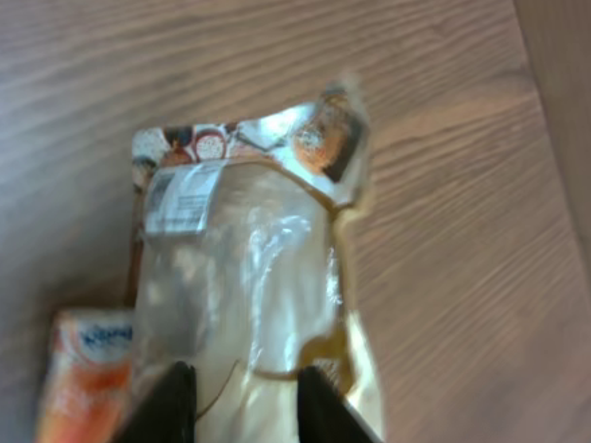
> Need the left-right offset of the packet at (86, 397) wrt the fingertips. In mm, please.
86 millimetres left
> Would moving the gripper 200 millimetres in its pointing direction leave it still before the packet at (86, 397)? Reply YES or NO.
NO
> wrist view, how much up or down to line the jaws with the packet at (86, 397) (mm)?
96 millimetres down
